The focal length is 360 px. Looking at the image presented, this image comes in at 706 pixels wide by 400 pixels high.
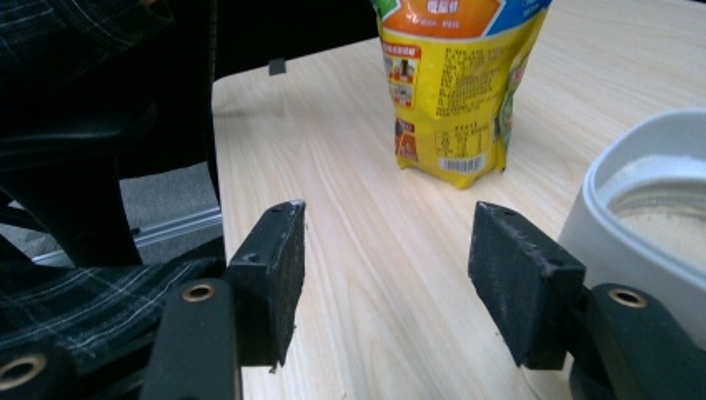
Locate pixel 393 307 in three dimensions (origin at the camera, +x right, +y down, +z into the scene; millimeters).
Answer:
(22, 57, 193)

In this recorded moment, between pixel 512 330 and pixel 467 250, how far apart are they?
13.6cm

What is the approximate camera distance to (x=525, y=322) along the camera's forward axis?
0.249 feet

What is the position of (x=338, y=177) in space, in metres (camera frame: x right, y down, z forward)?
(-0.011, -0.017, 0.282)

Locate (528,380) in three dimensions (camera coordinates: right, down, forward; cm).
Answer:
(7.7, 7.9, 15.8)

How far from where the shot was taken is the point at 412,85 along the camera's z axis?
0.729 feet

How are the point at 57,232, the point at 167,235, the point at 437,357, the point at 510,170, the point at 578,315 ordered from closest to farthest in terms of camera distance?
1. the point at 578,315
2. the point at 437,357
3. the point at 510,170
4. the point at 57,232
5. the point at 167,235

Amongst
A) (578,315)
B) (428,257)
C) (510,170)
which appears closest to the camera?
(578,315)

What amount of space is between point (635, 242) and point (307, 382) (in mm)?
145

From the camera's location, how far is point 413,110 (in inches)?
9.08

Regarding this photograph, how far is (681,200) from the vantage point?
0.124 metres

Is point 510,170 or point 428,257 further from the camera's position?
point 510,170

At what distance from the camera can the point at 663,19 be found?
1.385 ft

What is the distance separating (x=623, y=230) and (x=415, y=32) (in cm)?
16.0

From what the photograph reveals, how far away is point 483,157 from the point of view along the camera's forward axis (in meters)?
0.242

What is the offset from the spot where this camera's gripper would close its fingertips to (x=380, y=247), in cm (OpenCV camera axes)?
(0.8, 2.3, 11.3)

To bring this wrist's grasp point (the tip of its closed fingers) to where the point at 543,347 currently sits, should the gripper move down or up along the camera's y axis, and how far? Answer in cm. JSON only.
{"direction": "down", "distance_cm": 2.4}

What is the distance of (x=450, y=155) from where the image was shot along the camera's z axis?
9.47 inches

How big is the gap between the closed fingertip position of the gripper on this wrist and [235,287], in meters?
0.054

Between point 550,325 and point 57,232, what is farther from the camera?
point 57,232

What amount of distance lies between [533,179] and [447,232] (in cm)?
7.9

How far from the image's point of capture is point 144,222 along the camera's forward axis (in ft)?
4.151

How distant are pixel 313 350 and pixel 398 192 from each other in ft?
0.408

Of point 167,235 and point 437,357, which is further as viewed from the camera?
point 167,235

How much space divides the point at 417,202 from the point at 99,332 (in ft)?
0.786

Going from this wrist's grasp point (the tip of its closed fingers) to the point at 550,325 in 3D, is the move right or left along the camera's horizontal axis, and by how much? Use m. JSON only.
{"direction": "right", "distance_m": 0.031}

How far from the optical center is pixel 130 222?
1.273 metres
